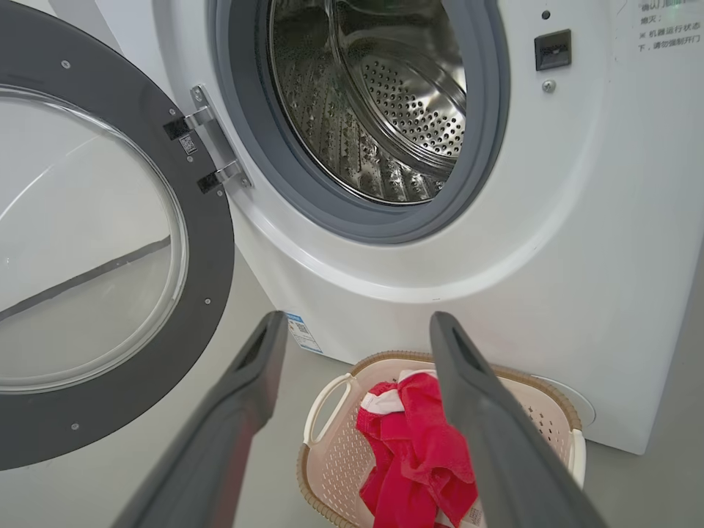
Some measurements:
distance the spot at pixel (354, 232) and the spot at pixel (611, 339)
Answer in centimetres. About 29.3 centimetres, straight-line.
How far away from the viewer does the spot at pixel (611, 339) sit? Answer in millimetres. About 328 millimetres.
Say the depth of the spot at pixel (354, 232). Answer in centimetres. I'd say 46.2 centimetres.
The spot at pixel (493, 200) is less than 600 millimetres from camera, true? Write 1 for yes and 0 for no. 1
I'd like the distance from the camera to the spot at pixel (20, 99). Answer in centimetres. The depth is 34.4 centimetres.
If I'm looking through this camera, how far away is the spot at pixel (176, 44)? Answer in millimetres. Its depth is about 423 millimetres.
